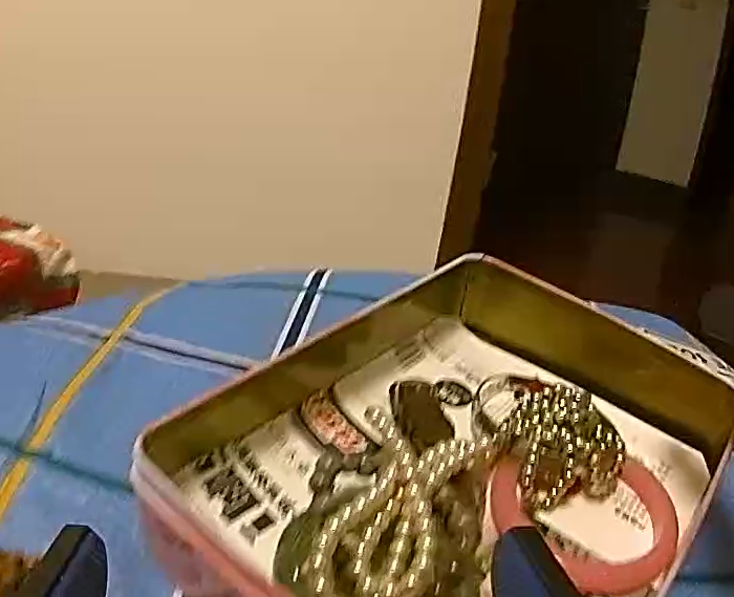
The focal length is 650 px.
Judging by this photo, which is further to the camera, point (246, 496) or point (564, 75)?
point (564, 75)

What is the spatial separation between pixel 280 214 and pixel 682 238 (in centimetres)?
216.3

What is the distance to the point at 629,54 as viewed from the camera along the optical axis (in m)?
2.598

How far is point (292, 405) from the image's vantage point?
0.244m

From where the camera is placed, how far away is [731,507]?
24.0cm

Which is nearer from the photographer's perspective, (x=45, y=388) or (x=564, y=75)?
(x=45, y=388)

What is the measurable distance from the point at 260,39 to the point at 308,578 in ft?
3.727

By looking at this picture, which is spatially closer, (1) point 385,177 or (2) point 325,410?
(2) point 325,410

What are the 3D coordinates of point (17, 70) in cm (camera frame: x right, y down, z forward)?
(-69.6, -48.7, 112.5)

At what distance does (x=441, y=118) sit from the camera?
4.015ft

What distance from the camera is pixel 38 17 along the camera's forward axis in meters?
1.077

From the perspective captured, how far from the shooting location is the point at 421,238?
1.347 metres

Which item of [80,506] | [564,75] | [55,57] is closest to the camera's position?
[80,506]

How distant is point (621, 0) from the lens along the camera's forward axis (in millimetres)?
2477

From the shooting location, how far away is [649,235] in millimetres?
2663

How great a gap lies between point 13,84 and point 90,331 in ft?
3.730

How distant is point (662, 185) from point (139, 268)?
254.6 cm

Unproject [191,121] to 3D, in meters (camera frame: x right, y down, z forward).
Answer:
(-0.337, -0.355, 1.207)

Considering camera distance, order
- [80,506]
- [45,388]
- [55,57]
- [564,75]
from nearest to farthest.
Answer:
[80,506] → [45,388] → [55,57] → [564,75]

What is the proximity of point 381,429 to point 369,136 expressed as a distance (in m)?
1.050

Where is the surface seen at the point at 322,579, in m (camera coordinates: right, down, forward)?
(-0.012, 0.079, 0.170)

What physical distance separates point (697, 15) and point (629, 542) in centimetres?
304.9

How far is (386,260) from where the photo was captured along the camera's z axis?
4.498 ft
